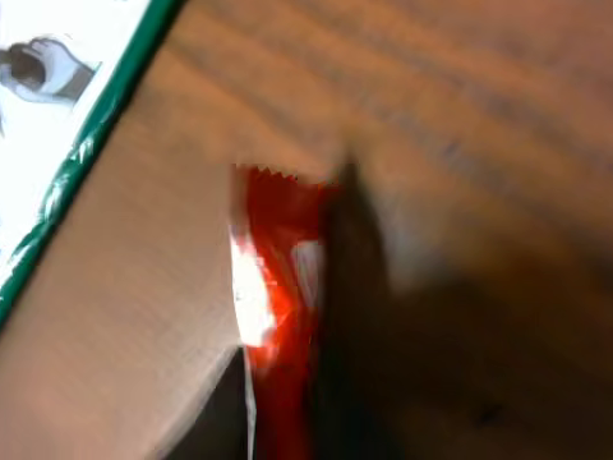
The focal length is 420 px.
Tell me the distance between the surface at 599,336 and the surface at 344,138. Measure in cm. Number only. -> 6.2
How far is the surface at 170,215 from the surface at 74,239, in cm? Number only. -> 4.0
what is distance of the surface at 170,215 to the camera
Measure in cm. Number only. -> 11.4
Report the depth value at the surface at 219,192. Measure in cm. Number only. -> 10.8
Which of the surface at 74,239 and the surface at 547,290 is at the greater distance from the camera? -> surface at 74,239
Compute the depth of the surface at 599,336 in camera coordinates. Measure in cm. Number only. -> 7.9
I need to know if the surface at 432,84 is closer than 5 centimetres to the camera. Write 1 for yes and 0 for no. -> 0
